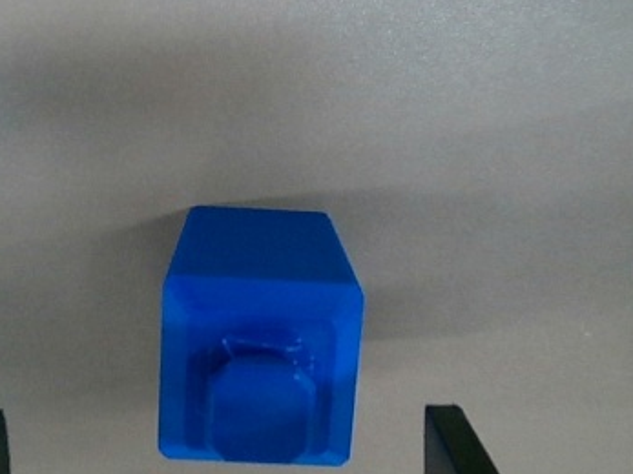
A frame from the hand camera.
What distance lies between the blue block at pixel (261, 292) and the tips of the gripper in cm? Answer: 2.6 centimeters
